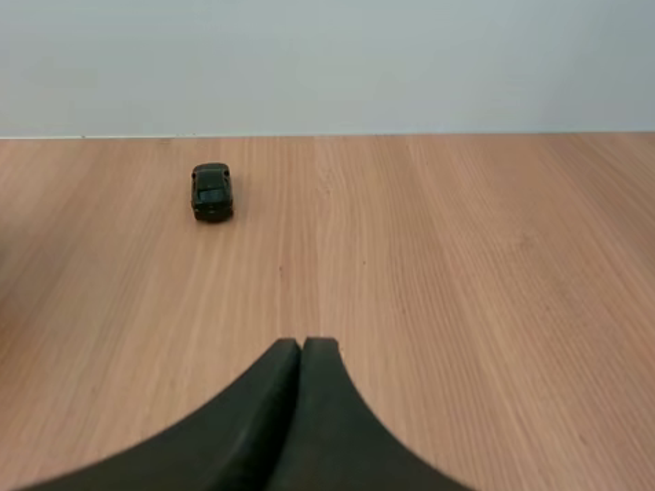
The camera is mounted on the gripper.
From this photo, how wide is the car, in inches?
1.1
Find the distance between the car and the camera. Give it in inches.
15.1
